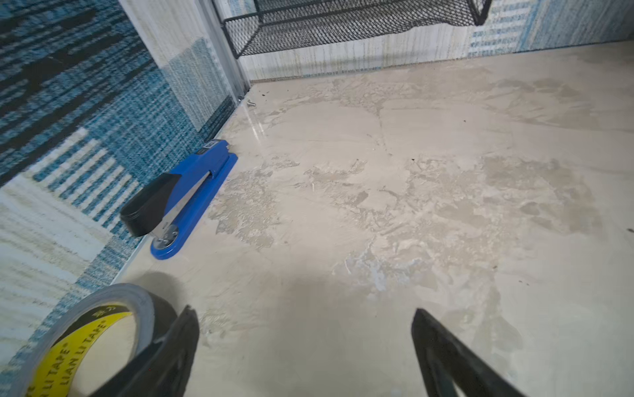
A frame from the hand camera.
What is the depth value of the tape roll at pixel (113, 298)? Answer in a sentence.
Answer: The tape roll at pixel (113, 298) lies at roughly 181 millimeters from the camera.
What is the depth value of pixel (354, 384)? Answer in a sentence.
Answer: Pixel (354, 384) lies at roughly 143 millimeters from the camera.
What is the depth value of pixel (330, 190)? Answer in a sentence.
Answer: Pixel (330, 190) lies at roughly 247 millimeters from the camera.
